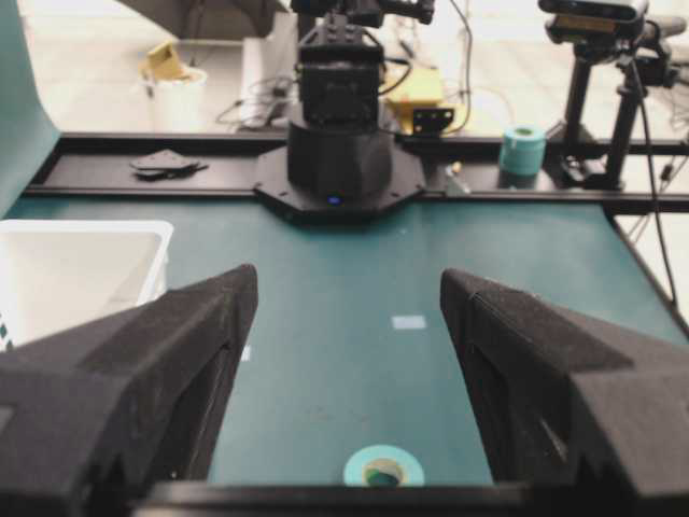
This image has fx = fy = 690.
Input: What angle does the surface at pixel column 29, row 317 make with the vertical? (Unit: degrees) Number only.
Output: 8
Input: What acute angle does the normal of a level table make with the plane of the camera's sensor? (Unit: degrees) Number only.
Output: 32
